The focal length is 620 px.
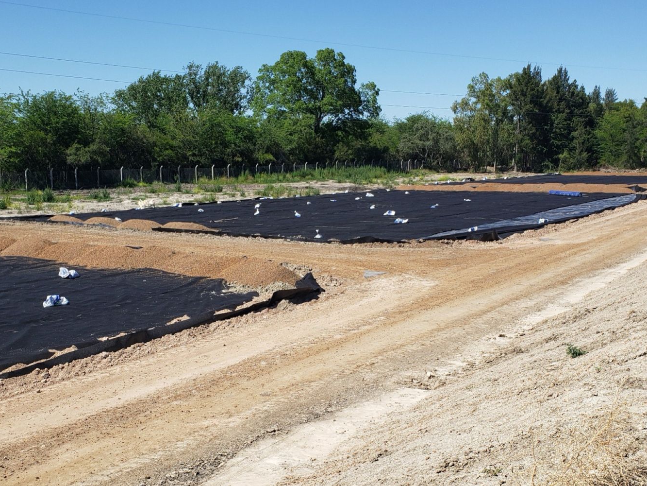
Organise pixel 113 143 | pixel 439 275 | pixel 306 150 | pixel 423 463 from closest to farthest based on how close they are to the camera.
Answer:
pixel 423 463
pixel 439 275
pixel 113 143
pixel 306 150

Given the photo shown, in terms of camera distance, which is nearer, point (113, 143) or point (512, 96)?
point (113, 143)

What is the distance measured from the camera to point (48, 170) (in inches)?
1607

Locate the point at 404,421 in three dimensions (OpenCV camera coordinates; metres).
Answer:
(0.72, 1.58, 5.53)

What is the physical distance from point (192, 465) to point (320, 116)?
188ft

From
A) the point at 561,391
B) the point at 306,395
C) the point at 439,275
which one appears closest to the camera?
the point at 561,391

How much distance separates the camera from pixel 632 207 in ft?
87.0

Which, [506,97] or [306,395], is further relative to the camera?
[506,97]

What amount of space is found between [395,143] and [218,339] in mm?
66544

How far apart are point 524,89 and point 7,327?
7157 centimetres

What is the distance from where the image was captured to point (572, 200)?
92.2 feet

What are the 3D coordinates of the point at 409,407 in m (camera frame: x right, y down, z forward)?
(0.84, 1.59, 6.02)

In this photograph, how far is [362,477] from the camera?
3.98m

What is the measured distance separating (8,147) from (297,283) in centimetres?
3475

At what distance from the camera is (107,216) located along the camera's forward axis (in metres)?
22.8

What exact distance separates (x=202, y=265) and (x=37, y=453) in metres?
7.36

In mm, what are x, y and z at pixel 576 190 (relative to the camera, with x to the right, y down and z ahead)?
(13871, -2890, 34079)

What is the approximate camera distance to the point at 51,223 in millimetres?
21692

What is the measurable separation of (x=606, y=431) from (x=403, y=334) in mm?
4987

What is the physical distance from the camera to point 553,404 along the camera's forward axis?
4529 mm

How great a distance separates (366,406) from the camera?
615 centimetres

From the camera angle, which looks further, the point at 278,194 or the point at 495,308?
the point at 278,194

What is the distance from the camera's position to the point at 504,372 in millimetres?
6334
